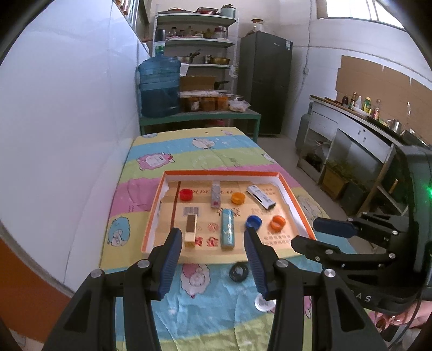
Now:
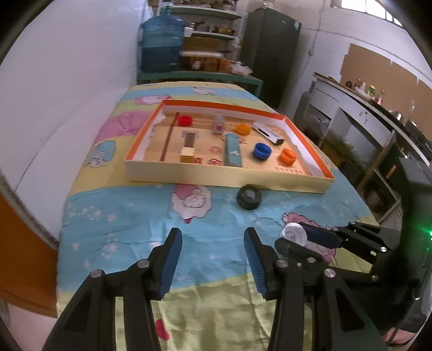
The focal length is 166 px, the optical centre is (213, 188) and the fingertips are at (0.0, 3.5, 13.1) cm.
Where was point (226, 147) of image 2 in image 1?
[221, 225]
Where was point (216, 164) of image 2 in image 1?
[214, 244]
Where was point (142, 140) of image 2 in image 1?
[152, 223]
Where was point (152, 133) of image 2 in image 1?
[159, 212]
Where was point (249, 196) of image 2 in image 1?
[238, 273]
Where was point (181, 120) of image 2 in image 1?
[182, 194]
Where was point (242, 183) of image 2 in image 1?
[234, 261]
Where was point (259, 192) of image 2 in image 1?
[247, 268]
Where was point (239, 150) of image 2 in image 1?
[232, 227]
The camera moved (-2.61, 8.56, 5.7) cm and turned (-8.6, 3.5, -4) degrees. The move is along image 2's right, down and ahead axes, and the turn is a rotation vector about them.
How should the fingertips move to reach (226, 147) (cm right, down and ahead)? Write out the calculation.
In image 1: (221, 225)
Lens distortion: small
With the camera's turn undone = (221, 225) rotated by (8.6, -3.5, 4) degrees = (209, 200)
Disparity in y = 200 − 147 = 53 px
Pixels from centre = 200 − 188 = 12 px
Depth = (focal length × move down − pixels from centre × move ahead) ÷ disparity = (166 × 8.56 − 12 × 5.7) ÷ 53 = (1420.96 − 68.4) ÷ 53 = 1352.56 ÷ 53 = 25.5 cm
Right of the camera = (x − centre x) × depth ÷ focal length = (226 − 213) × 25.5 ÷ 166 = 2.0 cm
Down from the camera = (y − centre y) × depth ÷ focal length = (147 − 188) × 25.5 ÷ 166 = -6.3 cm
From the fingertips = (right, down, depth) − fingertips = (2.0, -6.3, 25.5) − (0.0, 3.5, 13.1) = (2.0, -9.8, 12.4) cm
Between the fingers? no
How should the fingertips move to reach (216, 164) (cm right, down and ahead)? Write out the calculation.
In image 1: (214, 244)
Lens distortion: small
With the camera's turn undone = (214, 244) rotated by (8.6, -3.5, 4) degrees = (201, 217)
Disparity in y = 217 − 164 = 53 px
Pixels from centre = 217 − 188 = 29 px
Depth = (focal length × move down − pixels from centre × move ahead) ÷ disparity = (166 × 8.56 − 29 × 5.7) ÷ 53 = (1420.96 − 165.3) ÷ 53 = 1255.66 ÷ 53 = 23.7 cm
Right of the camera = (x − centre x) × depth ÷ focal length = (216 − 213) × 23.7 ÷ 166 = 0.4 cm
Down from the camera = (y − centre y) × depth ÷ focal length = (164 − 188) × 23.7 ÷ 166 = -3.4 cm
From the fingertips = (right, down, depth) − fingertips = (0.4, -3.4, 23.7) − (0.0, 3.5, 13.1) = (0.4, -6.9, 10.6) cm
Between the fingers? no
